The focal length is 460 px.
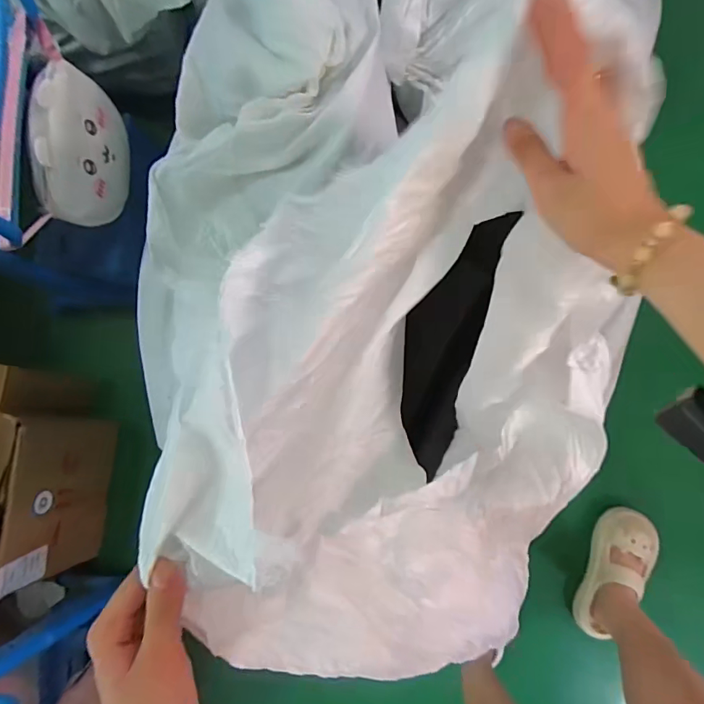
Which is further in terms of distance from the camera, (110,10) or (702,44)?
(702,44)

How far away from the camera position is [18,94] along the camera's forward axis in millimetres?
656

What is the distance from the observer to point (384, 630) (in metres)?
0.36

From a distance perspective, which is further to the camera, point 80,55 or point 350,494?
point 80,55

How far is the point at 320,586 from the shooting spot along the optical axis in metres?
0.37

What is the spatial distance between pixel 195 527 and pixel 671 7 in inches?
56.51

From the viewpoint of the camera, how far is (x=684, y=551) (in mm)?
951

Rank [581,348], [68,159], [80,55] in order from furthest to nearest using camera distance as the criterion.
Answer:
1. [80,55]
2. [68,159]
3. [581,348]

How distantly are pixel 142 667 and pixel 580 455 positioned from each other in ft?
1.52

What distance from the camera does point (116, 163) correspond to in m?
0.80

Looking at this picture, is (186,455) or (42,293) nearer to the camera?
(186,455)

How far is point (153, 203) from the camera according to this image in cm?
64.4

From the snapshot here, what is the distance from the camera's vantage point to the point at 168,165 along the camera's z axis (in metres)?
0.64

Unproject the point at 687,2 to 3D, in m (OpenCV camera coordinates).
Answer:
(0.758, -0.788, 1.029)

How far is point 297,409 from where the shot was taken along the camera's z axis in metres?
0.31

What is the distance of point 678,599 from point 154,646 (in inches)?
43.90

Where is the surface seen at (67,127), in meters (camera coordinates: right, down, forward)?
(-0.435, -0.343, 0.696)

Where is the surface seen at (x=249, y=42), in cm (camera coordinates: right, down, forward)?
(-12.9, -38.9, 57.3)

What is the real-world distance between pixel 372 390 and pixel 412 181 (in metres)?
0.34

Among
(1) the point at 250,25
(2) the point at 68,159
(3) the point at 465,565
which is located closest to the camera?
(3) the point at 465,565

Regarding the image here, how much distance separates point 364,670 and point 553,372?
365mm

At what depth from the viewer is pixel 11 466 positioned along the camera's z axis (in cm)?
82.3

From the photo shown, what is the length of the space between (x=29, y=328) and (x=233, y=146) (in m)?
0.71
